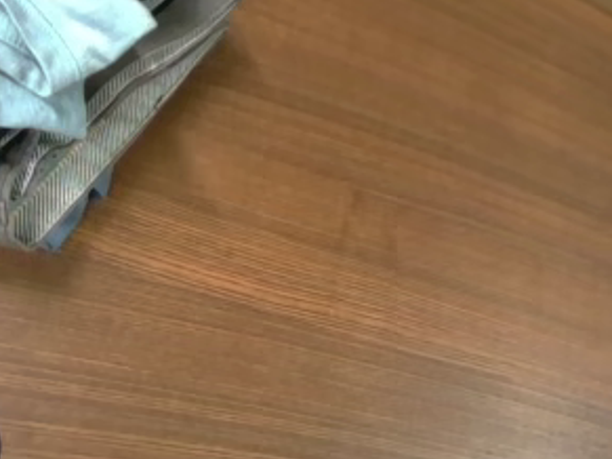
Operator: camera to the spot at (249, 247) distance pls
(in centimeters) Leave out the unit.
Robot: 43.9
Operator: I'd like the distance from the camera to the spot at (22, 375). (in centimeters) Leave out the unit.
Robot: 37.1
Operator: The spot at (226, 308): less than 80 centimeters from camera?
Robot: yes
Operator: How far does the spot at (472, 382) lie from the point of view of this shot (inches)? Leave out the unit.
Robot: 18.8
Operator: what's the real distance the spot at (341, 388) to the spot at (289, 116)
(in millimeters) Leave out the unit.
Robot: 185
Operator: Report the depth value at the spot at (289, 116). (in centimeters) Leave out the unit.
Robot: 47.5
